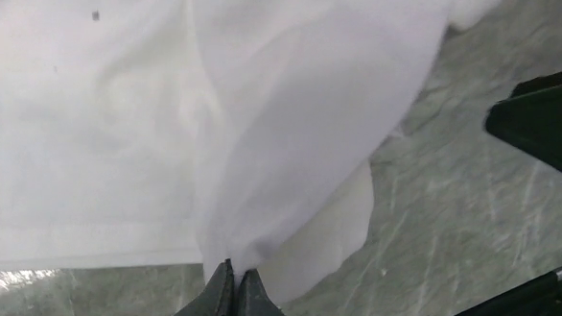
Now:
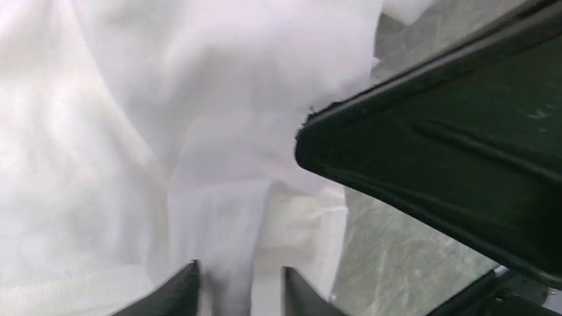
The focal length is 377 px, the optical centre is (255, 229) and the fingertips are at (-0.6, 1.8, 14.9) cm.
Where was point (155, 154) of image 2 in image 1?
[242, 137]
